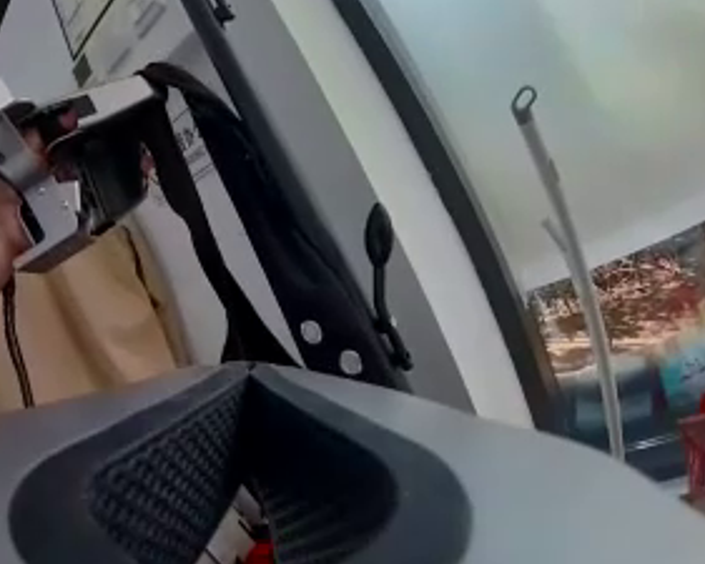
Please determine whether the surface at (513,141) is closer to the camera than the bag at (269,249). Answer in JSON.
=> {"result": false}
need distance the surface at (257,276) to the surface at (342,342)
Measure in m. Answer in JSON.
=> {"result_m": 0.381}
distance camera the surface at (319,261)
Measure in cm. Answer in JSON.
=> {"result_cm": 26.6}
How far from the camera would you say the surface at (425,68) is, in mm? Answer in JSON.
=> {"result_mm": 672}
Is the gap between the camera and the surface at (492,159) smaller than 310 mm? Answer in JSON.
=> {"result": false}
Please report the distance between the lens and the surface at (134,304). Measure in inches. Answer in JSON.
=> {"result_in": 26.8}
